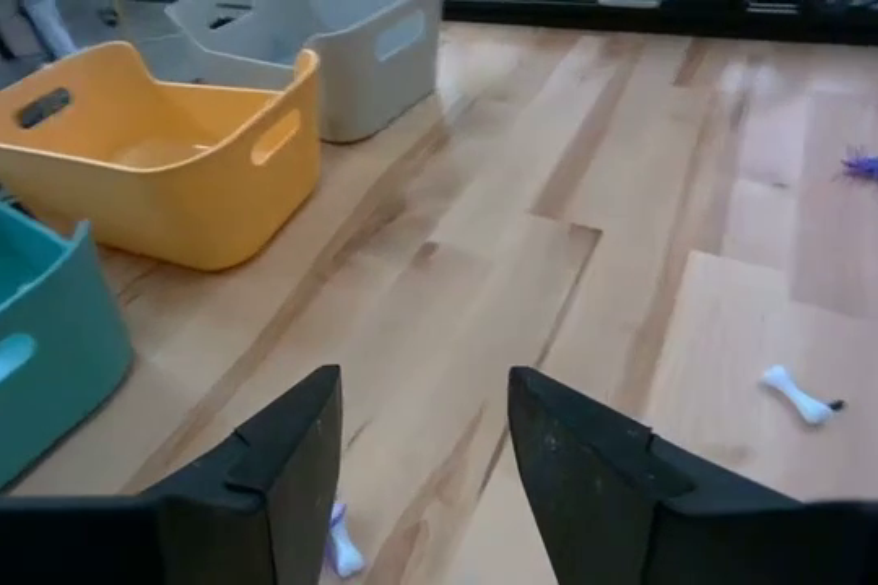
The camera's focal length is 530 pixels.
Query: Depth from the camera, the small white bone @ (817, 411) as reference: is the small purple spider closer or farther?
Result: Farther.
Query: In the camera view, which horizontal direction from the gripper is the small purple spider in?
Result: Right.
Query: is the robot's gripper to the right of the small white bone? Yes or no?
Result: No.
Query: In this photo, which way must the small purple spider travel vertically to reach the small white bone: up or down?
Result: Down.
